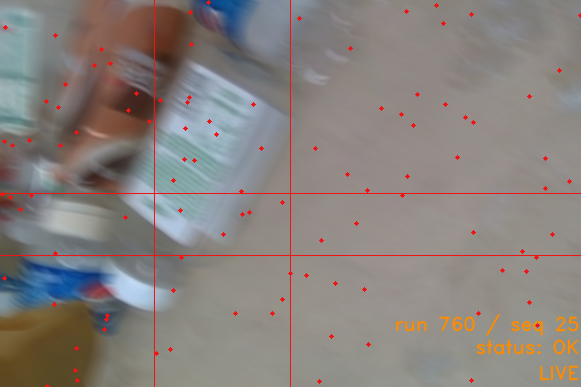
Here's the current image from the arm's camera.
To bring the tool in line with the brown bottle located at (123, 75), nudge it left.
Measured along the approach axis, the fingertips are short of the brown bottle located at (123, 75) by 7.7 inches.
